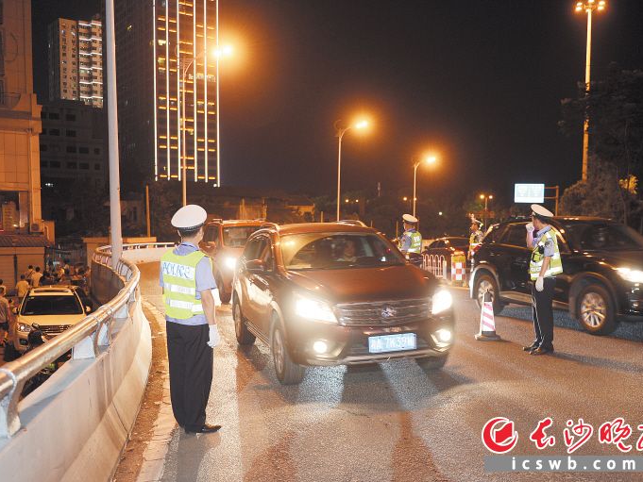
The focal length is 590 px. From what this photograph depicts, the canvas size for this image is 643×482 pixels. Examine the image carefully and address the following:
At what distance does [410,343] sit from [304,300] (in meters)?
1.21

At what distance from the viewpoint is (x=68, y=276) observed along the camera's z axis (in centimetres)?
2827

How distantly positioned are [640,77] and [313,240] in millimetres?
25905

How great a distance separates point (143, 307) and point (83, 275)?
16.4 m

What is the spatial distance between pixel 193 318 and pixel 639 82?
29102 mm

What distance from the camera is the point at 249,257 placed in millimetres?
8954

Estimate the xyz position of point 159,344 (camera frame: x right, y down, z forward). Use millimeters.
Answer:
(-2594, 1658, 9403)

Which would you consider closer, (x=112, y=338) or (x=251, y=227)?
(x=112, y=338)

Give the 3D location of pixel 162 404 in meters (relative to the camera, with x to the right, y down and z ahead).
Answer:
(-1.63, 1.67, 6.04)

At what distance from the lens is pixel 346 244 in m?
8.08

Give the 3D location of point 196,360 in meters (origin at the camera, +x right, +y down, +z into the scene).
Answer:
(-1.07, 1.03, 5.07)

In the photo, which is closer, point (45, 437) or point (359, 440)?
point (45, 437)

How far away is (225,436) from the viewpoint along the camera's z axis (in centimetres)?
505

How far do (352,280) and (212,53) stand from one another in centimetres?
1771

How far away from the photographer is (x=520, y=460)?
14.7 ft

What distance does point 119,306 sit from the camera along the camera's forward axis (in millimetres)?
6031

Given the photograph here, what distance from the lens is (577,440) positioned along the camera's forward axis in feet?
15.9

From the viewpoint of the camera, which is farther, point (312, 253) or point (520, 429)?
point (312, 253)

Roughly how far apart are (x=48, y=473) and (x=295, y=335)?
11.2 ft

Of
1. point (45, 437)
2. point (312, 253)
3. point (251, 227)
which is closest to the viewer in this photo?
point (45, 437)

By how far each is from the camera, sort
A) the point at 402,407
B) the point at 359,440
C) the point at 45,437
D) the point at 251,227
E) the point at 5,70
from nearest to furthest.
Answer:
the point at 45,437 < the point at 359,440 < the point at 402,407 < the point at 251,227 < the point at 5,70

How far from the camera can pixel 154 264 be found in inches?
1206

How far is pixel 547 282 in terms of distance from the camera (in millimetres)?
8128
